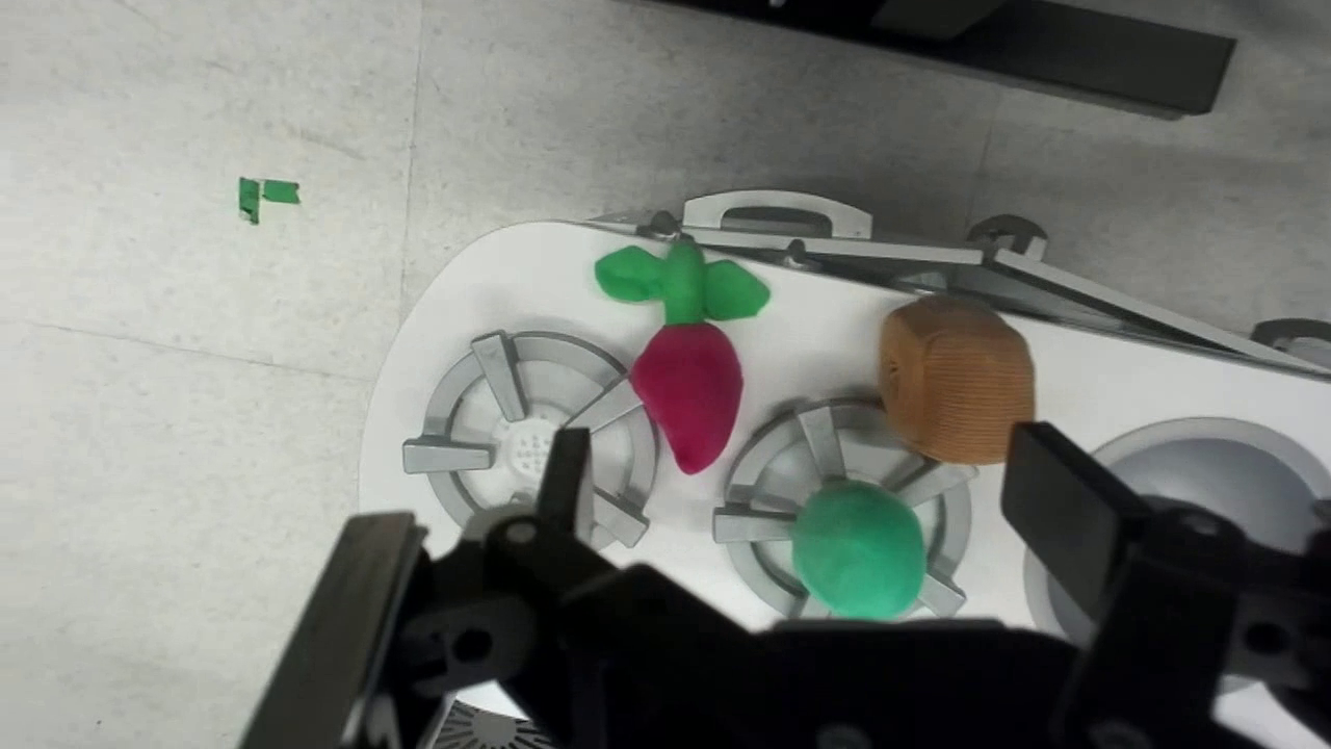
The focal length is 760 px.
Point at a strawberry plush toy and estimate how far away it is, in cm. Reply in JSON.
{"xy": [689, 389], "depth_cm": 37.0}
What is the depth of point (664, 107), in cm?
81.6
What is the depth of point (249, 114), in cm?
86.0
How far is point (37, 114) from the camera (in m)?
0.88
